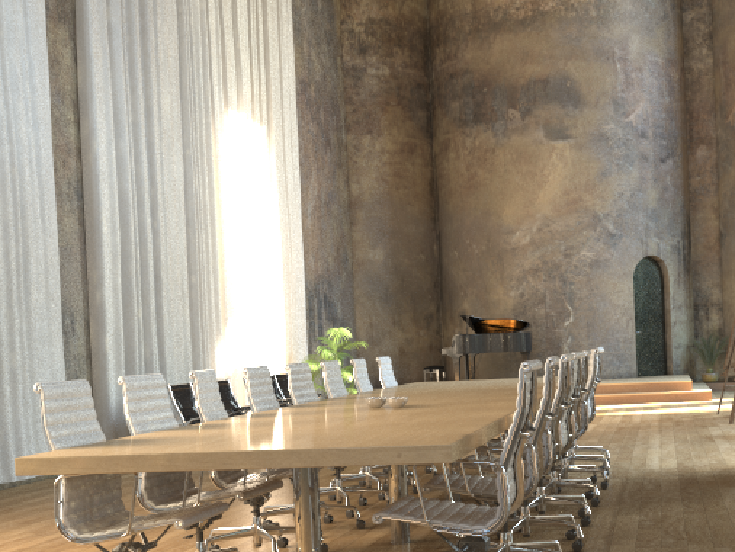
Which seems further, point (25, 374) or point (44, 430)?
point (25, 374)

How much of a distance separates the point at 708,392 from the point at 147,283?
33.7 ft

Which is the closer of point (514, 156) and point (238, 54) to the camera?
point (238, 54)

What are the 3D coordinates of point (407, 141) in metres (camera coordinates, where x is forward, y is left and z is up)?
(25.56, -0.80, 2.63)

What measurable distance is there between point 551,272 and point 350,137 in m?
4.71

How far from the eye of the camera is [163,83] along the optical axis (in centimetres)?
1543

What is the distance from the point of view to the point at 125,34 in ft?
47.4

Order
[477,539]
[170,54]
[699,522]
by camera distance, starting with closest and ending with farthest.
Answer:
[477,539], [699,522], [170,54]

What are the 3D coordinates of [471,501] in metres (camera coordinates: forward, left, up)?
(8.77, -0.72, -1.57)

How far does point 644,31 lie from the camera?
24236 millimetres

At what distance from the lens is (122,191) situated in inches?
551

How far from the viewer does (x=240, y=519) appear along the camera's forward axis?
8.46 meters

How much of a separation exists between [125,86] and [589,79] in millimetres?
11780

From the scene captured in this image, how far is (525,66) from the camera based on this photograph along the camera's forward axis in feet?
78.8

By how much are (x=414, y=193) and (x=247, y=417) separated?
62.4ft

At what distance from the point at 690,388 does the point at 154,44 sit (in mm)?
10671

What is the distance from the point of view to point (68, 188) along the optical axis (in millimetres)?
13150

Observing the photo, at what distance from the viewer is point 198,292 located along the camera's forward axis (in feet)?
52.1

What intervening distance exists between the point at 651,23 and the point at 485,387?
638 inches

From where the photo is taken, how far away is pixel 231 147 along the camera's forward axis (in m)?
17.6

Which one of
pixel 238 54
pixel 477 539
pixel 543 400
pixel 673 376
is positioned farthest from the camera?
pixel 673 376

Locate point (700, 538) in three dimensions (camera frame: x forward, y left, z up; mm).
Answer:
(6676, -1786, -1401)

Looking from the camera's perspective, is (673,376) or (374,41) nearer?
(673,376)
